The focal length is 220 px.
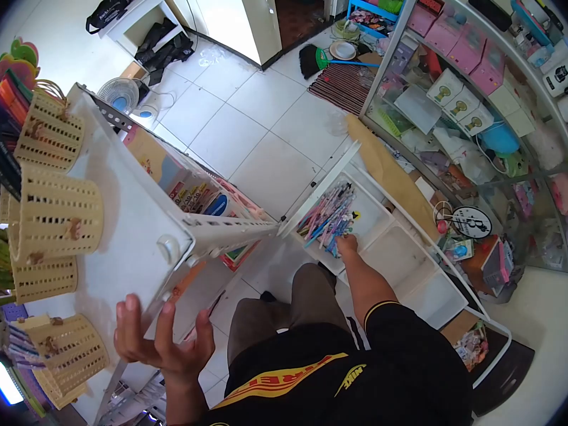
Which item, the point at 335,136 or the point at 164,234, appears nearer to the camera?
the point at 164,234

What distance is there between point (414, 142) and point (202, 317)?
1209 mm

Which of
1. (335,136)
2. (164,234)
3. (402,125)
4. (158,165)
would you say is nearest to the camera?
(164,234)

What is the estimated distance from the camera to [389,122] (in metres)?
0.994

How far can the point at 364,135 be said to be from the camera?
112.1 centimetres

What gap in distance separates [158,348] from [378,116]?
4.125 feet

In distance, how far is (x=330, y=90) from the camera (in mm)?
1224

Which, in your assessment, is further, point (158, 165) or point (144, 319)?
point (158, 165)

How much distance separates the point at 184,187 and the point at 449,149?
3.487 feet

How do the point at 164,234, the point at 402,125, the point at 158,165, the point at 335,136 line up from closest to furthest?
the point at 164,234, the point at 158,165, the point at 402,125, the point at 335,136

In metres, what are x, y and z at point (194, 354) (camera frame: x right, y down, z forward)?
(-0.106, 0.167, 0.203)

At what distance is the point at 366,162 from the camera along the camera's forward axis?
112.7 cm

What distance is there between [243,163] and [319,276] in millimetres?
833

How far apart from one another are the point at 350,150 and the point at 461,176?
3.092ft

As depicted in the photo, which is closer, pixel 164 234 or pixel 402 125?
pixel 164 234

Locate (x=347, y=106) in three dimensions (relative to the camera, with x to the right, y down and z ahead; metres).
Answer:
(0.401, -0.670, 1.217)

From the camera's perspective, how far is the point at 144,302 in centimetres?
15.6

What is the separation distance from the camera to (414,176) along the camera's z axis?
1152 mm

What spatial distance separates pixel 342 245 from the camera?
680mm

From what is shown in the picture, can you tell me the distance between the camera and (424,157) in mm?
1000

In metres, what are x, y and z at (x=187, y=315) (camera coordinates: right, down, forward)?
(-0.303, 0.324, 0.589)

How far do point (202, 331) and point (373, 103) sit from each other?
1.224 m

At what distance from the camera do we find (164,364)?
162mm
